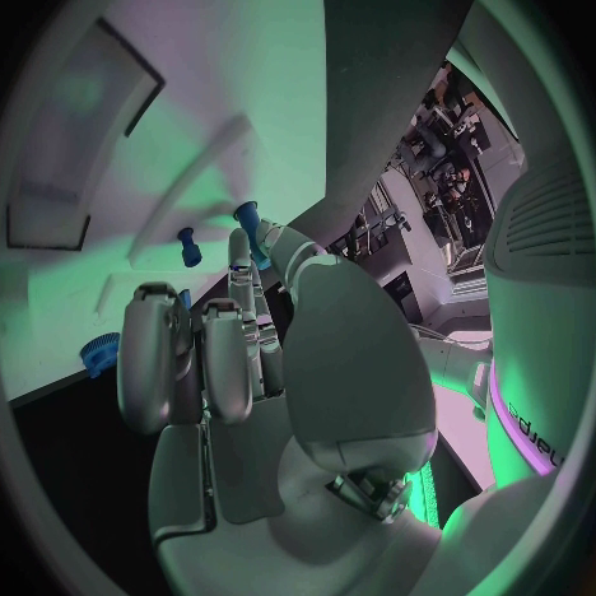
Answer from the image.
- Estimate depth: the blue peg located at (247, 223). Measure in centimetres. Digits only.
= 12.0
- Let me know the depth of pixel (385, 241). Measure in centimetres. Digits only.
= 139.9
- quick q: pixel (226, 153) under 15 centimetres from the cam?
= yep
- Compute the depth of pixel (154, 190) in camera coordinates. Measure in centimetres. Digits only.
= 6.1
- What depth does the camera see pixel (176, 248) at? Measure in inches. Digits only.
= 4.3
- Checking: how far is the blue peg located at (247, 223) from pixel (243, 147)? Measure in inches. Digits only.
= 1.9
